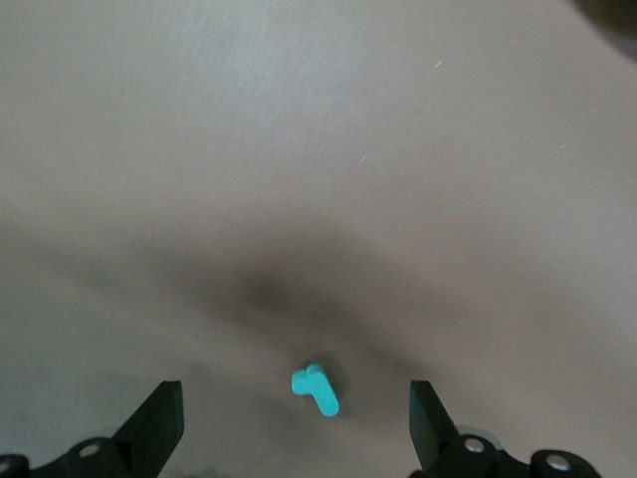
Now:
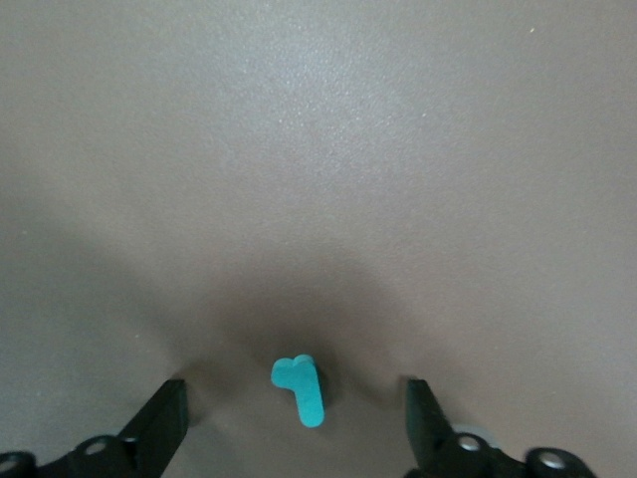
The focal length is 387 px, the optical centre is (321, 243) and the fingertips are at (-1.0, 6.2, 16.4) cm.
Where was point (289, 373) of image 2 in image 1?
[305, 383]
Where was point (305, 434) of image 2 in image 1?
[325, 423]
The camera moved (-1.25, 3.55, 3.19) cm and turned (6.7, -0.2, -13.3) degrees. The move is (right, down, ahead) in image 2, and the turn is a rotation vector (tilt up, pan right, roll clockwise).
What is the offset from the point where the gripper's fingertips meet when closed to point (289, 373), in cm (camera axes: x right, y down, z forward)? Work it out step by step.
In image 1: (305, 383)
Lens distortion: small
With the camera's turn undone = (305, 383) rotated by (-6.7, 0.2, 13.3) degrees = (267, 428)
Disparity in y = 428 − 373 = 55 px
Pixels from centre = 428 − 243 = 185 px
Depth = (focal length × move down − pixels from centre × move ahead) / disparity = (387 × 3.55 − 185 × 3.19) / 55 = (1373.85 − 590.15) / 55 = 783.7 / 55 = 14.2 cm
Right of the camera = (x − centre x) × depth / focal length = (289 − 321) × 14.2 / 387 = -1.2 cm
Down from the camera = (y − centre y) × depth / focal length = (373 − 243) × 14.2 / 387 = 4.8 cm
From the fingertips = (right, down, depth) − fingertips = (-1.2, 4.8, 14.2) − (-1.0, 6.2, 16.4) = (-0.2, -1.4, -2.2) cm
Between the fingers? maybe
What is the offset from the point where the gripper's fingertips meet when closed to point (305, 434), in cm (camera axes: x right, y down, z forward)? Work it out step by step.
In image 1: (325, 423)
Lens distortion: small
With the camera's turn undone = (325, 423) rotated by (-6.7, 0.2, 13.3) degrees = (277, 477)
Disparity in y = 477 − 434 = 43 px
Pixels from centre = 477 − 243 = 234 px
Depth = (focal length × move down − pixels from centre × move ahead) / disparity = (387 × 3.55 − 234 × 3.19) / 43 = (1373.85 − 746.46) / 43 = 627.39 / 43 = 14.6 cm
Right of the camera = (x − centre x) × depth / focal length = (305 − 321) × 14.6 / 387 = -0.6 cm
Down from the camera = (y − centre y) × depth / focal length = (434 − 243) × 14.6 / 387 = 7.2 cm
From the fingertips = (right, down, depth) − fingertips = (-0.6, 7.2, 14.6) − (-1.0, 6.2, 16.4) = (0.4, 1.0, -1.8) cm
Between the fingers? yes
